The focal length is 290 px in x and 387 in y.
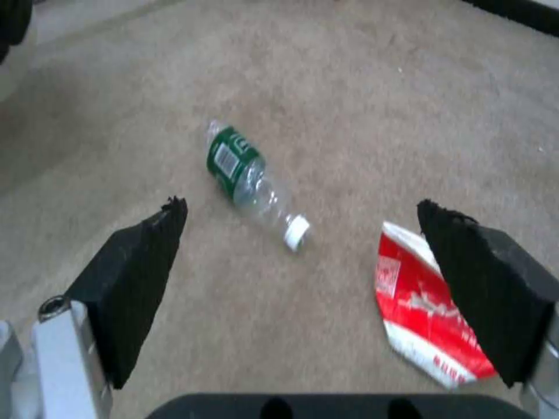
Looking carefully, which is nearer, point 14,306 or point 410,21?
point 14,306

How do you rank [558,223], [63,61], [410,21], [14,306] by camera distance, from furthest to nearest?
[410,21] > [63,61] > [558,223] > [14,306]

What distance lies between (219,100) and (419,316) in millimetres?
408

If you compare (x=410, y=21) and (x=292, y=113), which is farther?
(x=410, y=21)

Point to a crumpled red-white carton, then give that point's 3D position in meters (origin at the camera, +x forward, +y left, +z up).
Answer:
(425, 303), at (0.298, -0.154, -0.074)

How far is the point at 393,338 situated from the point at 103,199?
37.9 cm

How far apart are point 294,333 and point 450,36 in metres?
0.771

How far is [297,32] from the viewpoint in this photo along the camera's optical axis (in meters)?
0.683

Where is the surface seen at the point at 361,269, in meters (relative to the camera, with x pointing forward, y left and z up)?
(0.350, -0.100, -0.055)

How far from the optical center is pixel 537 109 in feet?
1.923

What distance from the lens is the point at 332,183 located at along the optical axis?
0.425 metres

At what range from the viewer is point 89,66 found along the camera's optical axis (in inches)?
20.92

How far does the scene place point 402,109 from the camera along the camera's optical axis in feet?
1.790

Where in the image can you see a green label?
(226, 156)

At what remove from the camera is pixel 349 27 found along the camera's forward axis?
72.4cm

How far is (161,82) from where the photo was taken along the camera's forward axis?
52.6cm

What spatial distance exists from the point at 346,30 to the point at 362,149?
361mm

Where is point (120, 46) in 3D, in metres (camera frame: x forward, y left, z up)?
(0.578, 0.327, 0.254)

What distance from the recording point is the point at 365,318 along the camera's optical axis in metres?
0.318
